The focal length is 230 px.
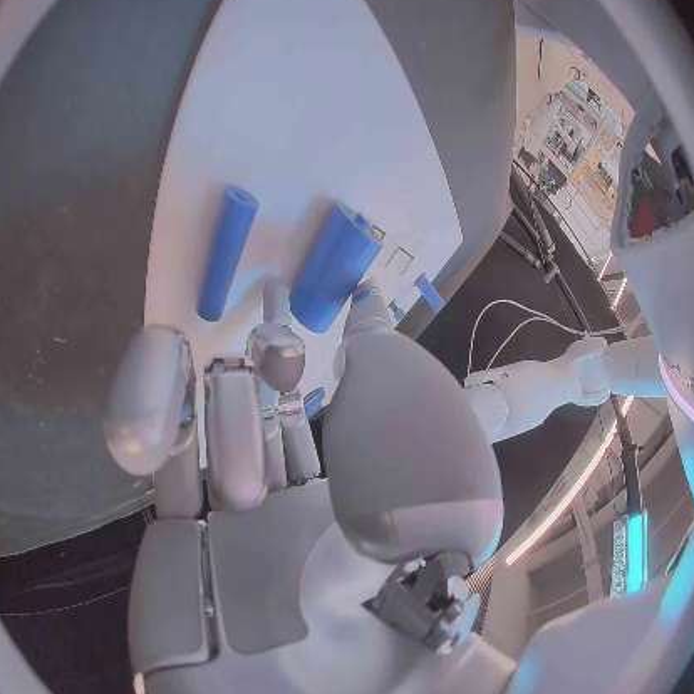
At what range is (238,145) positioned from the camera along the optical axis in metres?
0.065

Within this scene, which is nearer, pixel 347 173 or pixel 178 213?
pixel 178 213

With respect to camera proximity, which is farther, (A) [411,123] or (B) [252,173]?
(A) [411,123]

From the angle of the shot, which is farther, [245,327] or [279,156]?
[245,327]

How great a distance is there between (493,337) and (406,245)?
0.667 metres

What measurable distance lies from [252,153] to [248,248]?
39 millimetres

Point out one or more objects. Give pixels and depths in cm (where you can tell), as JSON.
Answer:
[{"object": "thinner blue cylinder", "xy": [227, 252], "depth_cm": 7.8}, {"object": "thick blue cylinder", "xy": [332, 267]}]

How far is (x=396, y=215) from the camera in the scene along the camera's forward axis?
6.64 inches

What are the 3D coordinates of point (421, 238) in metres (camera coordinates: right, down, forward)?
(0.082, -0.093, 0.230)

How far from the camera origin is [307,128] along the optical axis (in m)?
0.078

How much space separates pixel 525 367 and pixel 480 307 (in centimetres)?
37.6

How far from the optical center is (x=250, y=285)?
4.65 inches

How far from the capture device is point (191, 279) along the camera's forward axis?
0.088 metres

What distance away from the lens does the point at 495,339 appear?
27.45 inches

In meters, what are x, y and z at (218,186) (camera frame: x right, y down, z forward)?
(-0.049, -0.050, 0.070)

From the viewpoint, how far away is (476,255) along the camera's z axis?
1.768ft

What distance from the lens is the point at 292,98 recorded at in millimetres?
65

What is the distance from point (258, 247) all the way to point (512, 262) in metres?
0.800
